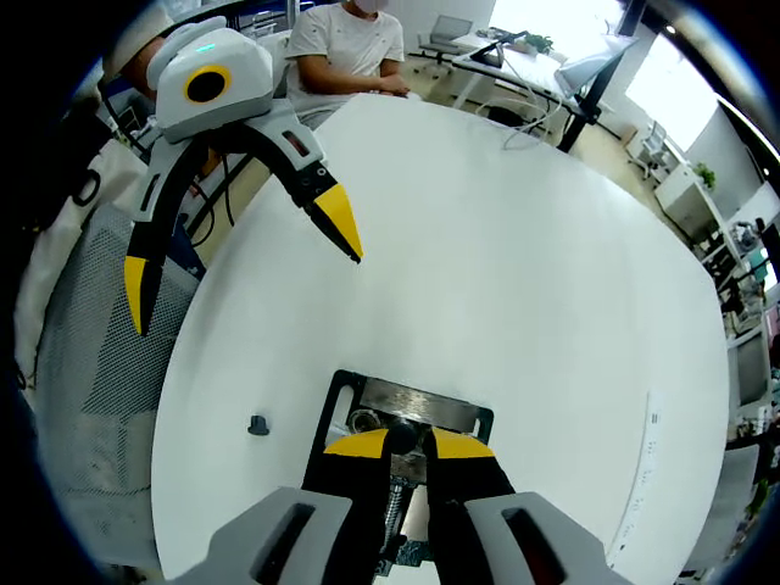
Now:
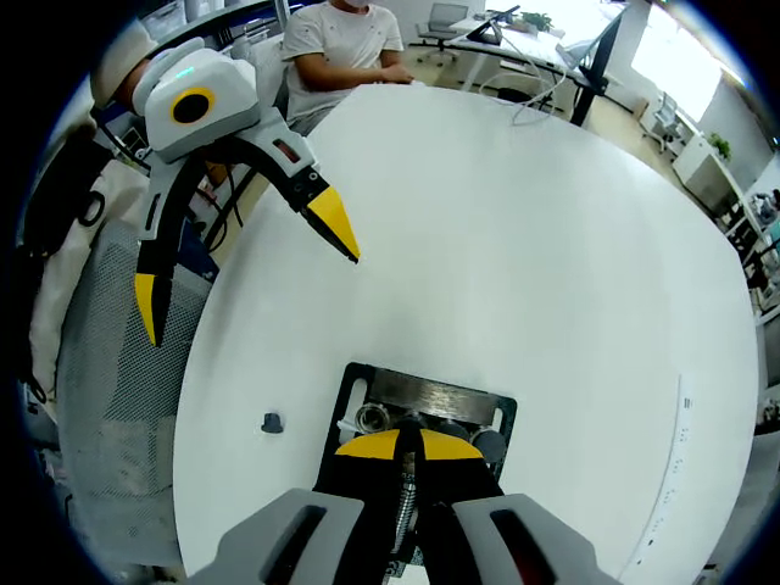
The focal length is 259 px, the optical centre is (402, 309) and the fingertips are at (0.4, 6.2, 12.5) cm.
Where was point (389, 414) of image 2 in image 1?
[380, 420]
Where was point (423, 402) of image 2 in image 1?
[410, 410]
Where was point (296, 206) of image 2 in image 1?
[300, 201]
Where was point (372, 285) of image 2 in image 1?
[366, 291]
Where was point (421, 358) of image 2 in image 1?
[408, 367]
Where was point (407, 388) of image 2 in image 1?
[395, 396]
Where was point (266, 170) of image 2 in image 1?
[272, 161]
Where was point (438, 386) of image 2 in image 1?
[423, 396]
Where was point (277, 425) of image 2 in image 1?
[263, 428]
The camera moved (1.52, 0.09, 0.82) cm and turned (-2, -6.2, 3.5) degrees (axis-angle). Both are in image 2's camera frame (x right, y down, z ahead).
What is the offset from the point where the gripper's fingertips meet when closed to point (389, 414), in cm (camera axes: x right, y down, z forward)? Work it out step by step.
In image 1: (380, 420)
Lens distortion: small
Corrected for the turn = (380, 420) rotated by (2, 6.2, -3.5) degrees = (415, 410)
Parallax in x = 415 - 389 = 26 px
Pixels from centre = 415 - 402 = 13 px
Depth = (focal length * move right - pixels from centre * move ahead) / parallax = (259 * 1.52 - 13 * 0.82) / 26 = (393.68 - 10.66) / 26 = 383.02 / 26 = 14.7 cm
Right of the camera ~ -0.8 cm
Down from the camera ~ 6.4 cm
Offset = (right, down, depth) - fingertips = (-0.8, 6.4, 14.7) - (0.4, 6.2, 12.5) = (-1.2, 0.2, 2.2) cm
Is that point where the fingertips would close? no
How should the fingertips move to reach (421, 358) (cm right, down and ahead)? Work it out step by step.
In image 1: (408, 367)
Lens distortion: small
Corrected for the turn = (408, 367) rotated by (2, 6.2, -3.5) degrees = (439, 357)
Parallax in x = 439 - 421 = 18 px
Pixels from centre = 439 - 402 = 37 px
Depth = (focal length * move right - pixels from centre * move ahead) / parallax = (259 * 1.52 - 37 * 0.82) / 18 = (393.68 - 30.34) / 18 = 363.34 / 18 = 20.2 cm
Right of the camera = (x - centre x) * depth / focal length = (421 - 402) * 20.2 / 259 = 1.5 cm
Down from the camera = (y - centre y) * depth / focal length = (358 - 309) * 20.2 / 259 = 3.8 cm
Offset = (right, down, depth) - fingertips = (1.5, 3.8, 20.2) - (0.4, 6.2, 12.5) = (1.1, -2.4, 7.7) cm
Is that point where the fingertips would close? no
